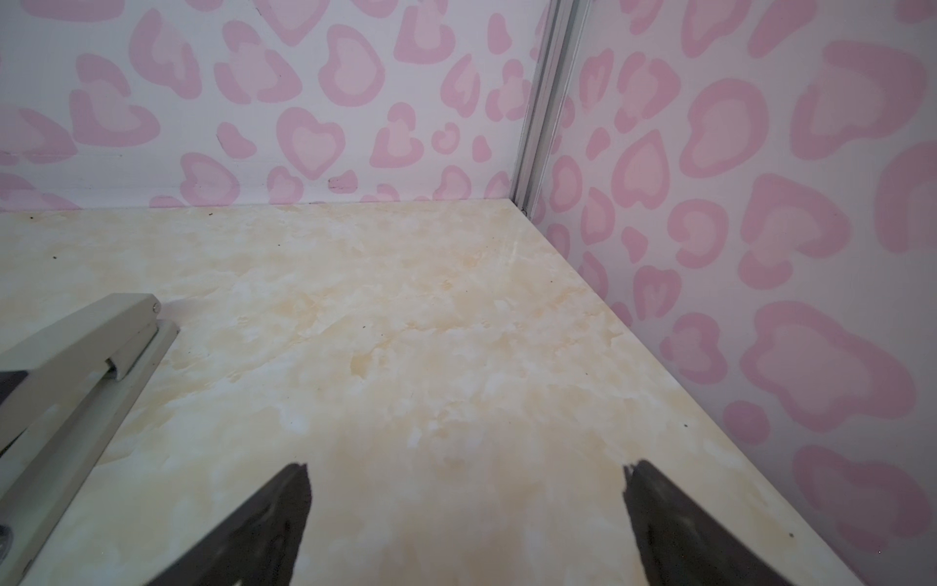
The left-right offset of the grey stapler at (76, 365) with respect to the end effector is 0.194 metres left.
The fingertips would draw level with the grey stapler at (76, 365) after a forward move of 0.073 metres.
